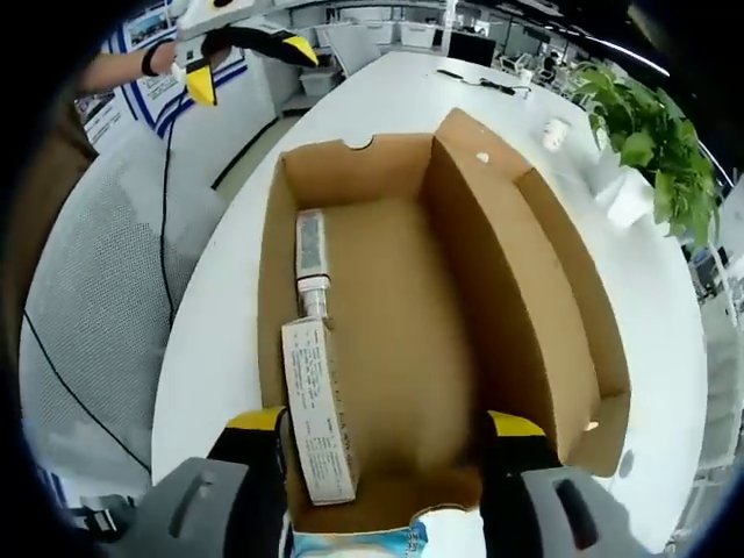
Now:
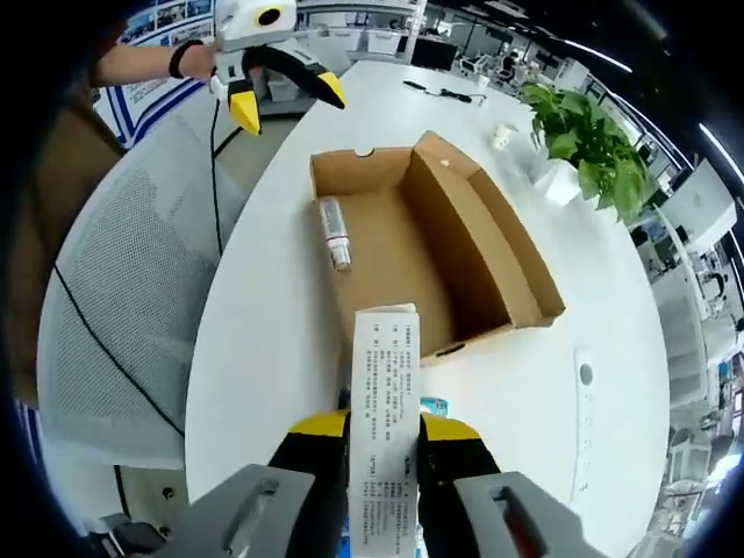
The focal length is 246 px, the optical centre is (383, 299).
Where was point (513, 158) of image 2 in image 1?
[569, 162]
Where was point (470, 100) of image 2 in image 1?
[513, 92]
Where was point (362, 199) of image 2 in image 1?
[362, 212]
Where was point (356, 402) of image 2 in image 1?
moved
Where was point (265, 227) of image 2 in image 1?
[235, 249]
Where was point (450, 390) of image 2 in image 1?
hidden
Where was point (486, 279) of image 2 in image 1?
[535, 377]
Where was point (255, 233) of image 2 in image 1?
[223, 256]
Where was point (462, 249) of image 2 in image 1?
[502, 310]
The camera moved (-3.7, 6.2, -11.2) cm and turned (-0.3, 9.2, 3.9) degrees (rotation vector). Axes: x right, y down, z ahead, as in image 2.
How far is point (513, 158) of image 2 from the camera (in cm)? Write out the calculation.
Match in image 1: (569, 162)
Lens distortion: too large to triangulate
Estimated depth ≈ 53.7 cm
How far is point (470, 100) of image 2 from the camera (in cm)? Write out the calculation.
Match in image 1: (513, 92)
Lens distortion: too large to triangulate
Estimated depth ≈ 70.8 cm
